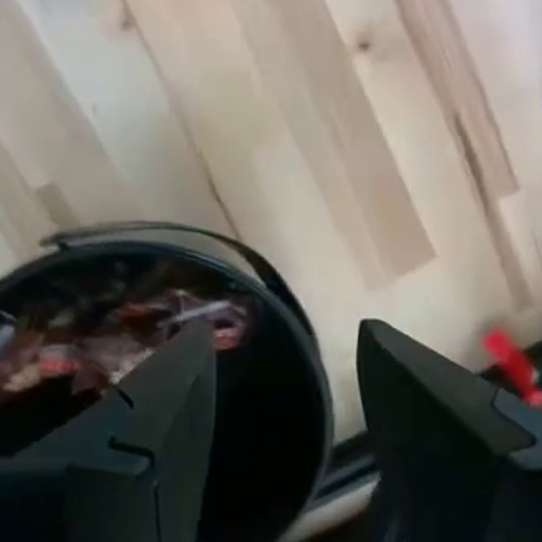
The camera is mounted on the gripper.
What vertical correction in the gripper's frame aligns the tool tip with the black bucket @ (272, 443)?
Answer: down by 104 mm
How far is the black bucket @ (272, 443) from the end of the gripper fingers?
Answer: 143 mm
